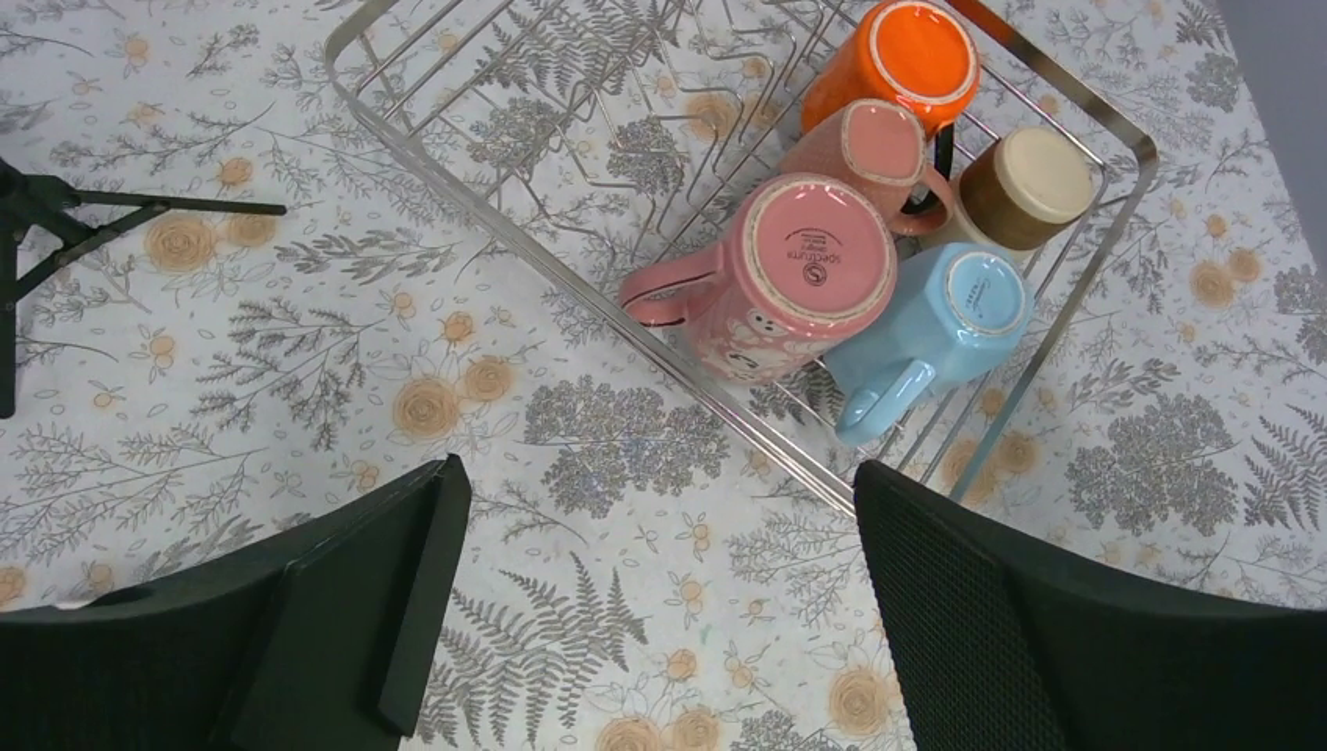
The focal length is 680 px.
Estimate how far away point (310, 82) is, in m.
0.447
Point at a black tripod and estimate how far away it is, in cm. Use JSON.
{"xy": [44, 197], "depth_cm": 34.3}
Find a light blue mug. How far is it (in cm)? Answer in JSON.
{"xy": [960, 313], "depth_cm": 33.5}
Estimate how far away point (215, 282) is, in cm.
40.9
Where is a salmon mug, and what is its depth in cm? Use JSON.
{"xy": [869, 149], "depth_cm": 35.5}
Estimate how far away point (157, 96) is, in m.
0.427
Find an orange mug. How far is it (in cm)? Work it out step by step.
Location: (908, 55)
Endpoints: (826, 64), (978, 73)
Apparent span = √((978 − 826)² + (73 − 64)²) = 152 px
Actual span ≈ 9.1 cm
Depth = focal length × actual span / apparent span = 680 × 9.1 / 152 = 40.7 cm
